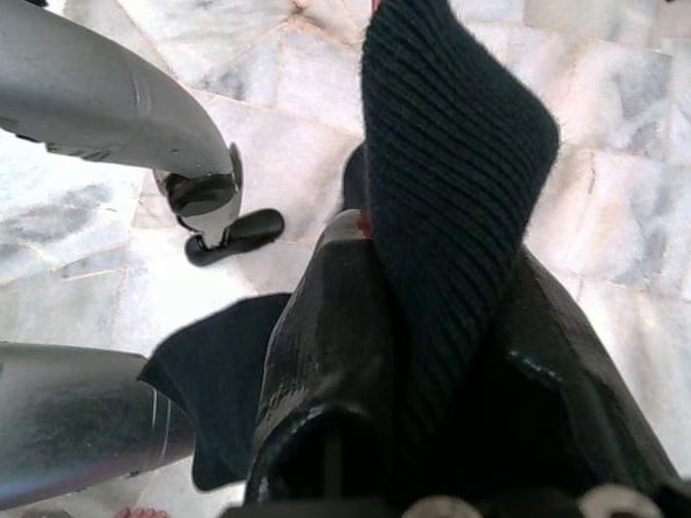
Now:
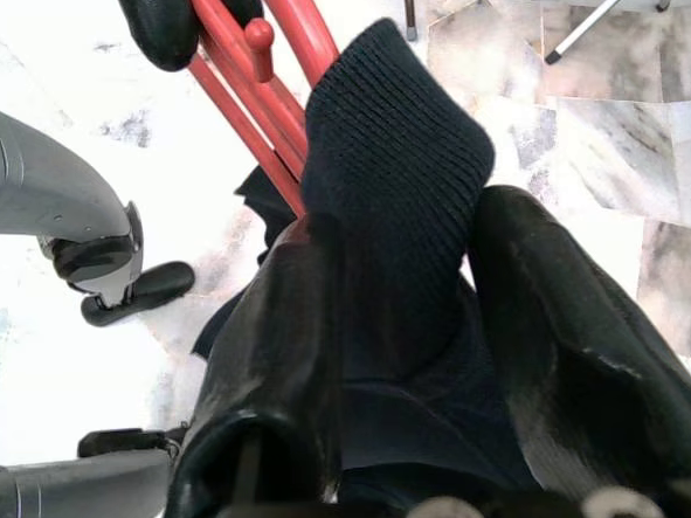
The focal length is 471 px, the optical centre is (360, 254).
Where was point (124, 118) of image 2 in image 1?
[222, 72]
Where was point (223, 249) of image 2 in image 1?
[312, 198]
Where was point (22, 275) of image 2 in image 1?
[136, 217]
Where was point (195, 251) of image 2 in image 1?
[286, 200]
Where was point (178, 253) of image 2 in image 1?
[270, 200]
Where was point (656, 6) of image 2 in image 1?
out of view
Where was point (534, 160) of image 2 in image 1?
[641, 111]
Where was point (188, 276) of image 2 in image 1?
[279, 223]
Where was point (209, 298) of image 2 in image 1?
[297, 245]
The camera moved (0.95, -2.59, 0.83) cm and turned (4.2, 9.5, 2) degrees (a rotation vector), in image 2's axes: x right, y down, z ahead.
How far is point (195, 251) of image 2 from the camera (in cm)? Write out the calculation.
Same point in image 1: (286, 200)
Lens distortion: small
Corrected for the turn = (286, 200) rotated by (-4.2, -9.5, -2) degrees = (202, 237)
Shift in y = 237 - 251 = -14 px
Pixels from centre = 237 - 254 = -17 px
Depth = (focal length × move down - pixels from centre × move ahead) / shift = (471 × (-2.59) - (-17) × 0.83) / (-14) = (-1219.89 - (-14.11)) / (-14) = -1205.78 / (-14) = 86.1 cm
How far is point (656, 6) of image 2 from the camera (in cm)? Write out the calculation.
Same point in image 1: out of view, so can't triangulate
Depth by eye ≈ 128.2 cm
